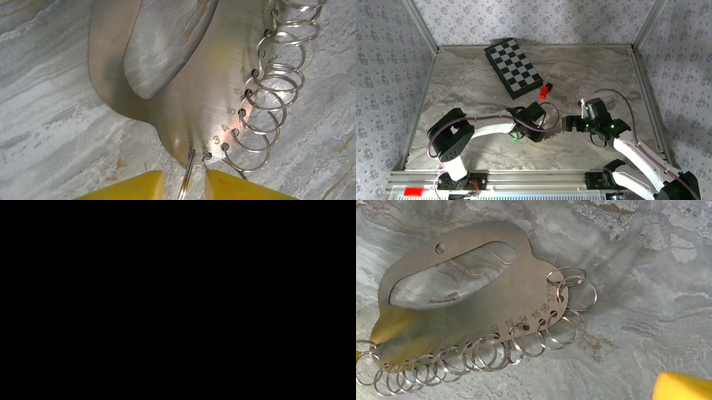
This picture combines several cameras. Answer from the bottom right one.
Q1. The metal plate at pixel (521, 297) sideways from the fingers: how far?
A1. 0.5 in right to line up with the metal plate at pixel (521, 297).

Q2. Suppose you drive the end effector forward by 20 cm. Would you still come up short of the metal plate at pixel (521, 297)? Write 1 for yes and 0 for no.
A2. 0

